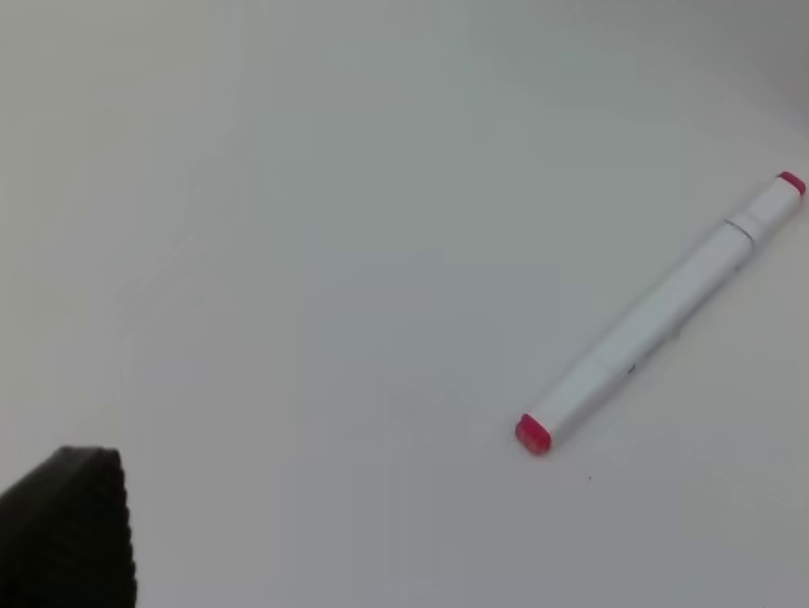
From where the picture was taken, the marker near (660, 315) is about 16.5 inches away.
